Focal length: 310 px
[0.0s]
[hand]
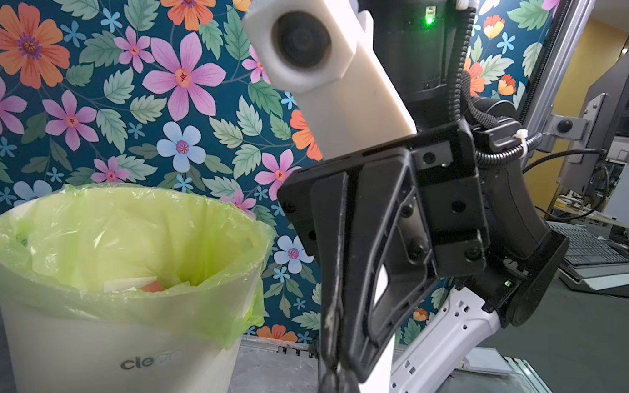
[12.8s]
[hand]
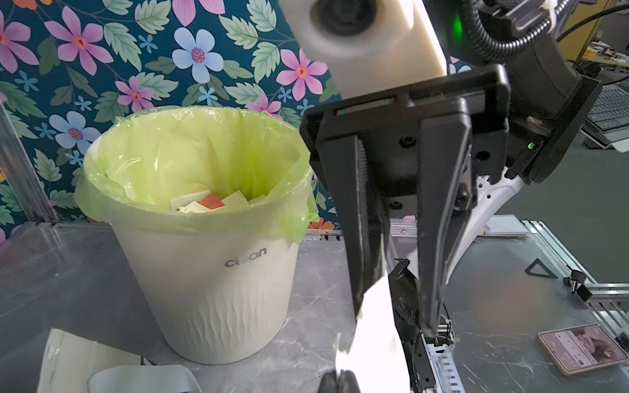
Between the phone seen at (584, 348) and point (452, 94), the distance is 70.1 cm.
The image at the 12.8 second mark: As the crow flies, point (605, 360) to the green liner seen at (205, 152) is 83.0 cm.
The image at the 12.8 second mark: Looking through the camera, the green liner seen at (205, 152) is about 53.3 cm away.
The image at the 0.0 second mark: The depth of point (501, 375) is 71.9 cm.
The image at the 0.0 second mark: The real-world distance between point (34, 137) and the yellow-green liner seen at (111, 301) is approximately 52.6 cm.
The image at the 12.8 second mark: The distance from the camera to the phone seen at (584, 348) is 54.2 cm.
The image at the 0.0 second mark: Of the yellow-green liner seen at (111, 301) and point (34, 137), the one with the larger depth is point (34, 137).
